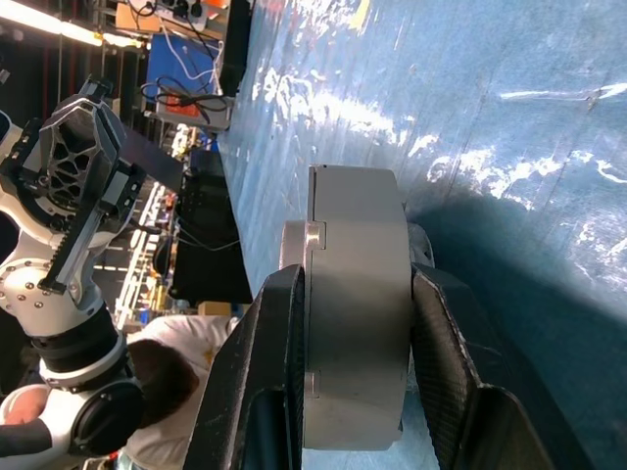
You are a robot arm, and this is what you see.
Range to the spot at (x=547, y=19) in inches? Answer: The depth is 4.0 inches.
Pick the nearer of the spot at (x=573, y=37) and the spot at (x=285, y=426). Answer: That would be the spot at (x=285, y=426).
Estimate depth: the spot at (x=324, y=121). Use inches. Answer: I'd say 10.6 inches.
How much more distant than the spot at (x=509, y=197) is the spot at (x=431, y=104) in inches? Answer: The spot at (x=431, y=104) is 1.7 inches farther back.
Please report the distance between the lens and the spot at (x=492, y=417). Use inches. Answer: Looks like 2.4 inches.
